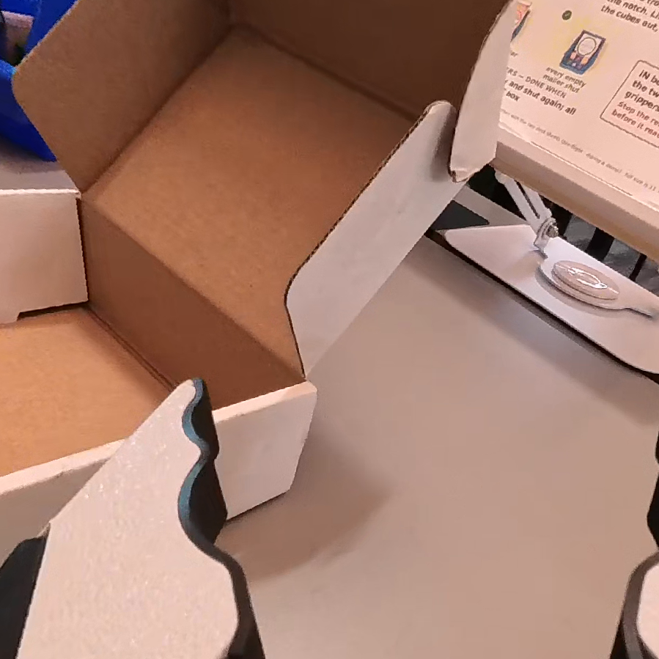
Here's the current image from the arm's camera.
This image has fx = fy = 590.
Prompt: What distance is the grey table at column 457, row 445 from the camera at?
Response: 0.279 metres

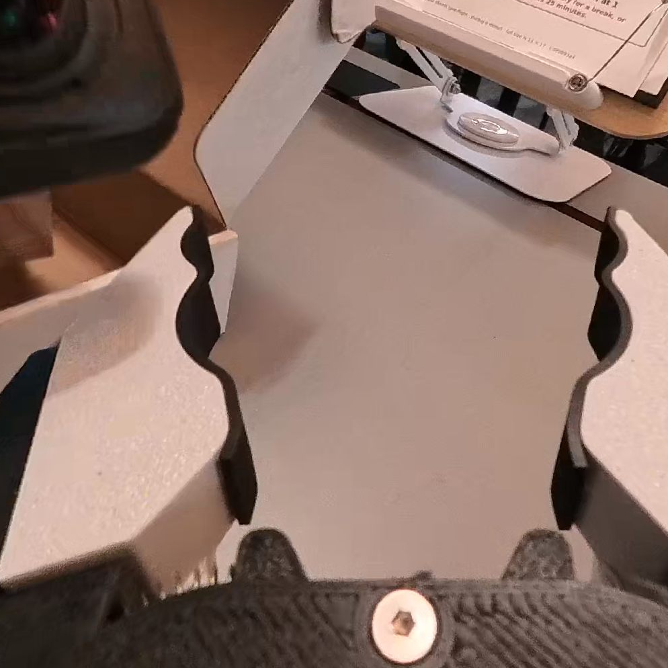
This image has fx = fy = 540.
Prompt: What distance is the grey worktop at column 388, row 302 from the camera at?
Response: 0.283 metres

